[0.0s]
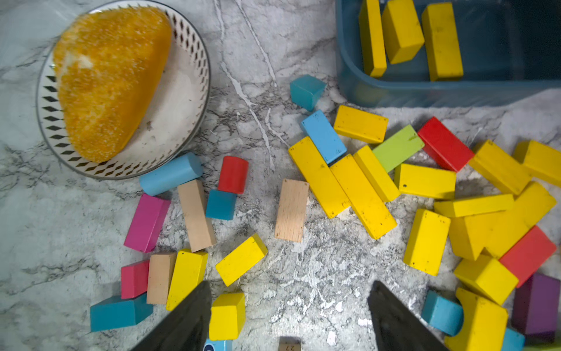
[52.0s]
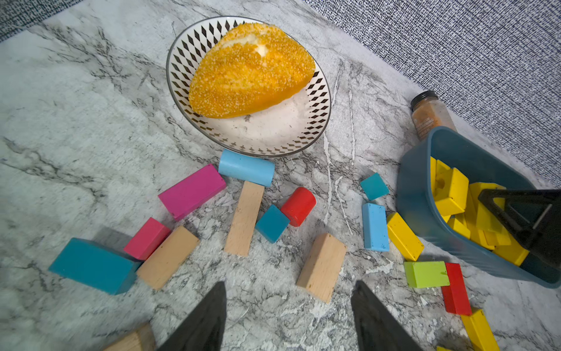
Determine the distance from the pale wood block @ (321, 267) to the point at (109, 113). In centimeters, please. 27.7
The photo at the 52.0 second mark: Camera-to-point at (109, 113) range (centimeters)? 21.4
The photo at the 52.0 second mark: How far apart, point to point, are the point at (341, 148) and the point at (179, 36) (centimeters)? 24.8
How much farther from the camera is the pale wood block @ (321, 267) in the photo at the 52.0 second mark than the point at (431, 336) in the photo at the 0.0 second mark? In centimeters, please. 14.0
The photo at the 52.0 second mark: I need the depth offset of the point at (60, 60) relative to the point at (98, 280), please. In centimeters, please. 6.7
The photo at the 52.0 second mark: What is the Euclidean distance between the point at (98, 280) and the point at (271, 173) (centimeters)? 16.5
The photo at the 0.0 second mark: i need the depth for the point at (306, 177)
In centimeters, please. 22.1
